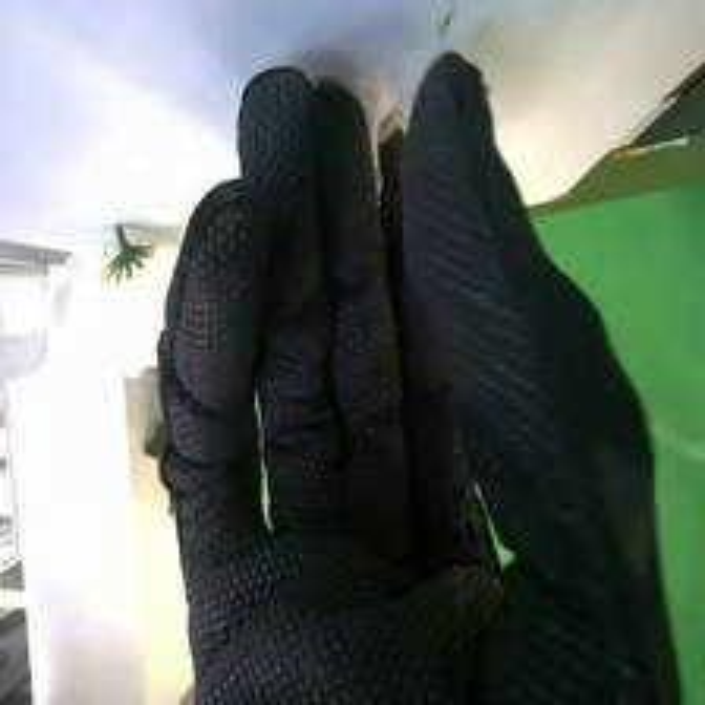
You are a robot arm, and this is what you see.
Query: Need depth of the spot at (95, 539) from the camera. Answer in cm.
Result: 270.9
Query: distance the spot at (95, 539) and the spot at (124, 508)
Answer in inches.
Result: 9.0
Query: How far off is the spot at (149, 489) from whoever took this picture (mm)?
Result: 2889
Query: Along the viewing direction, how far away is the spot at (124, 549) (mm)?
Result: 2755
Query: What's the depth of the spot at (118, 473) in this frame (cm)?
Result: 275.2
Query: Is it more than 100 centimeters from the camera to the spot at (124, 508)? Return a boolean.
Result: True
